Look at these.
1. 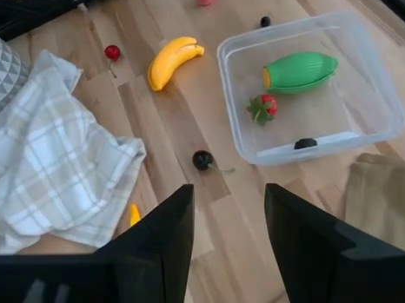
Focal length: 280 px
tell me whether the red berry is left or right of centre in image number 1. left
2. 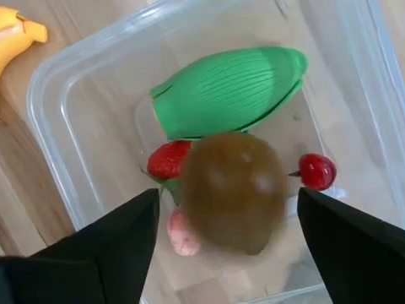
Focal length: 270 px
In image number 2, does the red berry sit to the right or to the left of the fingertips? right
